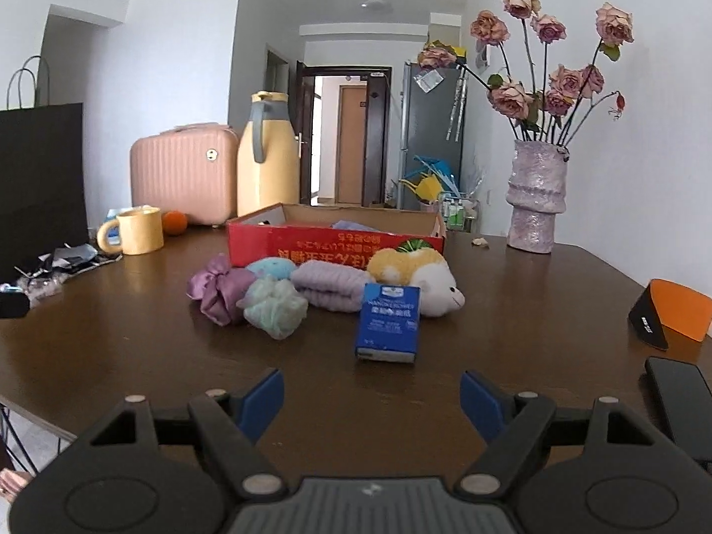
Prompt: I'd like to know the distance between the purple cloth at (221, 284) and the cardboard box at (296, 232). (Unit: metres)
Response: Close to 0.18 metres.

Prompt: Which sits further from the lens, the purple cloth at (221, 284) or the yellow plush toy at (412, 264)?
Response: It's the yellow plush toy.

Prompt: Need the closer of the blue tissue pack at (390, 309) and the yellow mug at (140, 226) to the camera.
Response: The blue tissue pack is closer.

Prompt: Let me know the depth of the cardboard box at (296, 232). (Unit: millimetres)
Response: The cardboard box at (296, 232) sits about 526 millimetres away.

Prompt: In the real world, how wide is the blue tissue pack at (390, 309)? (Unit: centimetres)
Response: Roughly 5 centimetres.

